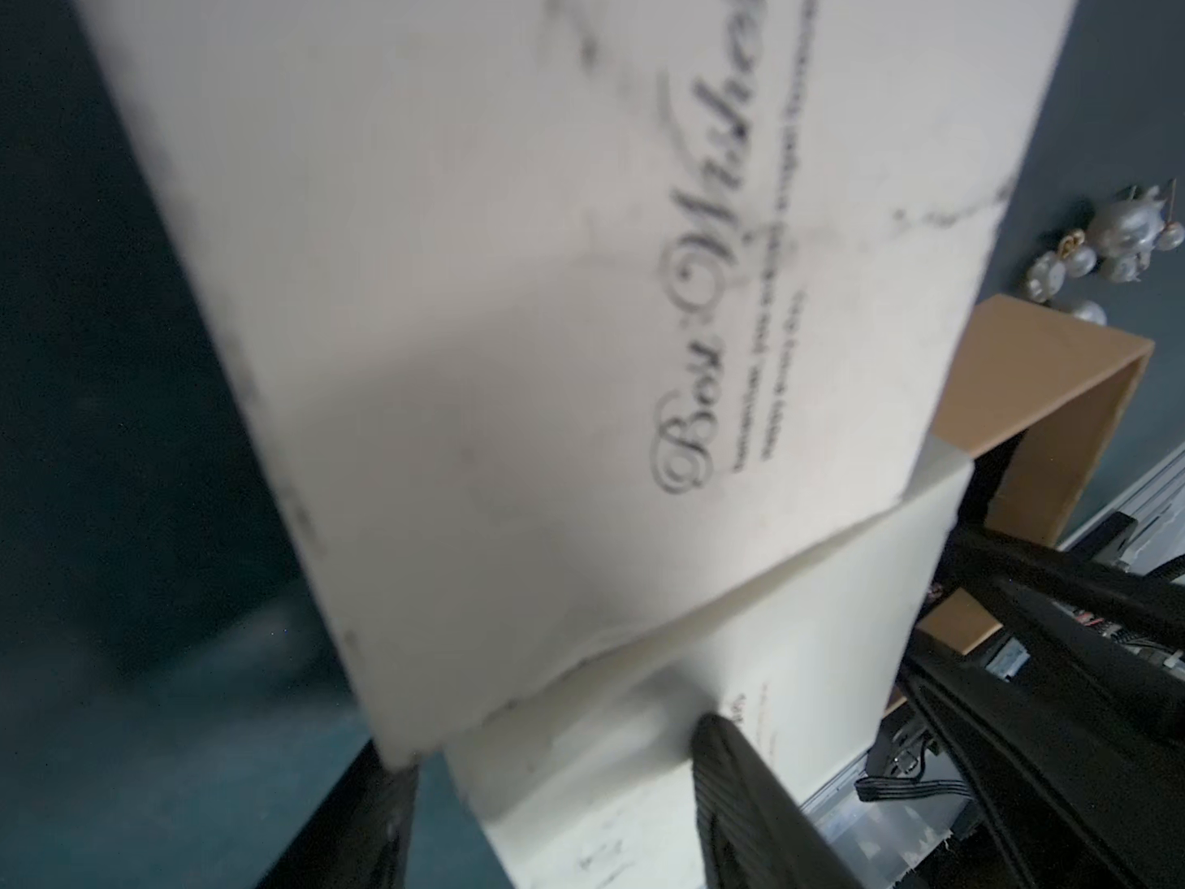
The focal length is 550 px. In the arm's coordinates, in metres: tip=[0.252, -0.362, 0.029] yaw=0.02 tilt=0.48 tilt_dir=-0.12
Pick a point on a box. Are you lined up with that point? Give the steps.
Box: at (1044, 375)
Where the gripper would land: (562, 752)
Offset right in the picture ≈ 0.143 m
Offset up in the picture ≈ 0.035 m
Picture right, in the arm's axes = (cos(yaw), sin(yaw)) = (cos(0.02), sin(0.02)) = (1.000, 0.020)
Picture up, in the arm's axes = (-sin(yaw), cos(yaw)) = (-0.020, 1.000)
Move = offset right × picture right + offset up × picture up = 0.143 × (1.000, 0.020) + 0.035 × (-0.020, 1.000) = (0.142, 0.038) m
New position = tip + move = (0.252, -0.362) + (0.142, 0.038) = (0.394, -0.324) m
Distance to move = √(0.142² + 0.038²) = 0.147 m
Lined up (within 0.02 m)? 0.147 ≥ 0.02, so no
